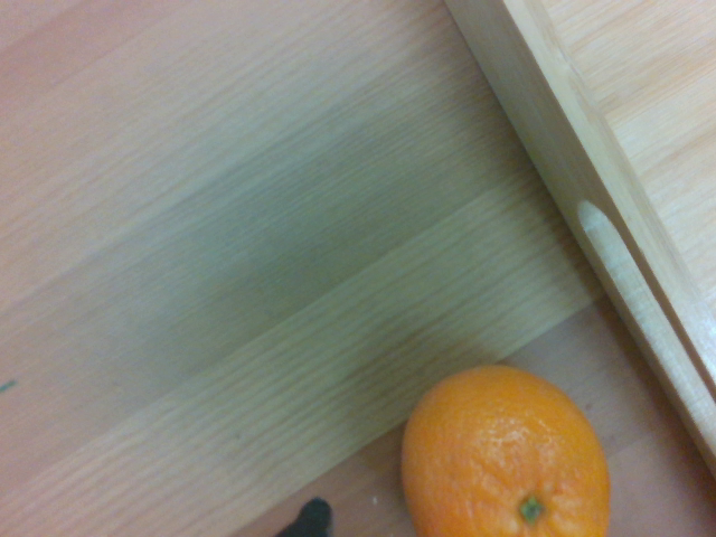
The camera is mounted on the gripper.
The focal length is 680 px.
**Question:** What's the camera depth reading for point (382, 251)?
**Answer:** 0.186 m

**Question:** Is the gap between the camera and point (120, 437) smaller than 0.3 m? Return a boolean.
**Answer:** true

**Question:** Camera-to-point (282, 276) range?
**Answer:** 0.185 m

